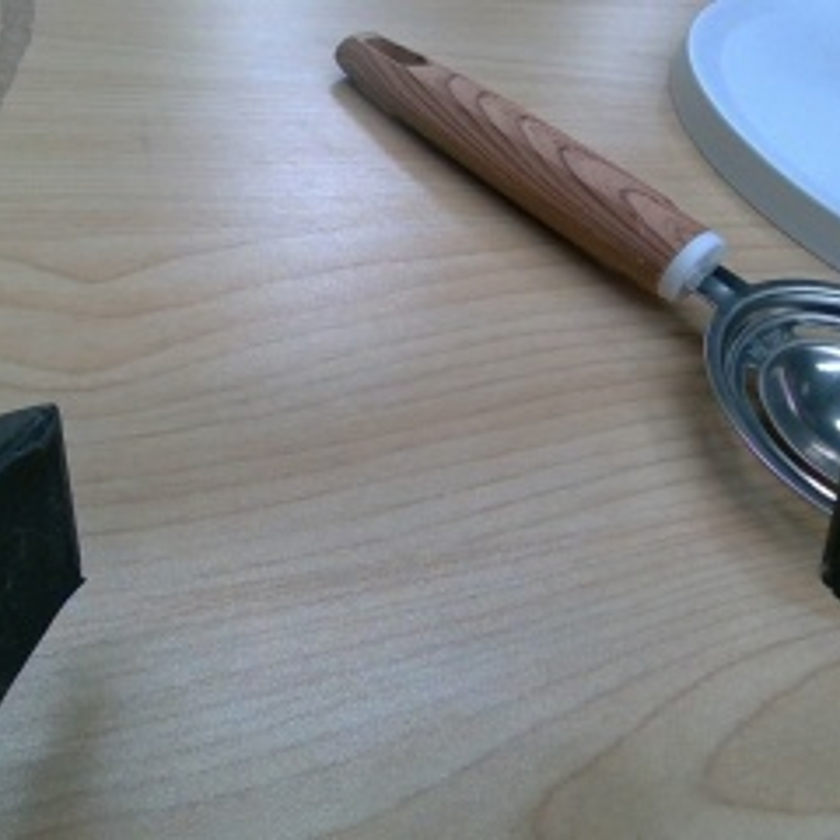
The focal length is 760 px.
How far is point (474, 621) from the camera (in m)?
0.123
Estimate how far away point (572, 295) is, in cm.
17.8
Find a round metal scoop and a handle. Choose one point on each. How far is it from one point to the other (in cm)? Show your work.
Round metal scoop: pixel (820, 355), depth ≈ 16.1 cm
Handle: pixel (568, 187), depth ≈ 17.9 cm
Gap in the image plane ≈ 6.4 cm
Depth gap = 17.9 − 16.1 = 1.8 cm
Straight-line distance = √(gap in the image plane² + depth gap²) = √(6.4² + 1.8²) = 6.6 cm
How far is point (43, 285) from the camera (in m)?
0.153
